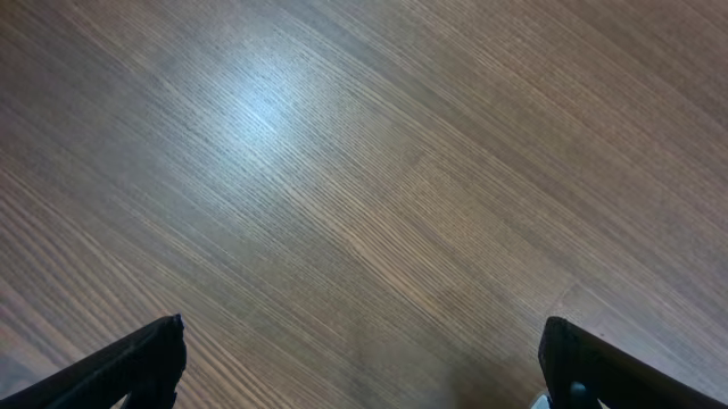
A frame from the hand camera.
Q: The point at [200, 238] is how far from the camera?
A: 29.4 cm
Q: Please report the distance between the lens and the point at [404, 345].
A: 29.7 cm
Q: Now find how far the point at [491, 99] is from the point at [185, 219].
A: 27.1 cm
